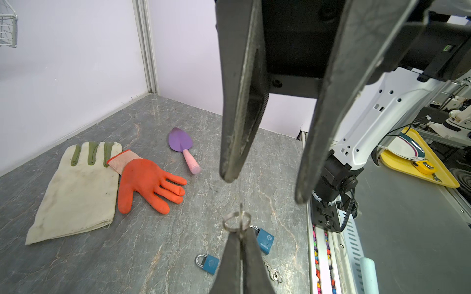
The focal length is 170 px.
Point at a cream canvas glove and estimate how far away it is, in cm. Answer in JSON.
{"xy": [76, 209], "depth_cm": 34.3}
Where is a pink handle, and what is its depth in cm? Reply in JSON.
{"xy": [195, 168], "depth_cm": 44.1}
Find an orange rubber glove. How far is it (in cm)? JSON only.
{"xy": [144, 178], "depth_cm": 40.7}
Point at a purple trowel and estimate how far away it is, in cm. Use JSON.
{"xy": [180, 142], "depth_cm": 54.1}
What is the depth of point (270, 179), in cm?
50.6
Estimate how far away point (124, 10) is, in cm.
58.0
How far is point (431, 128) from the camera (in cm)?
95.4
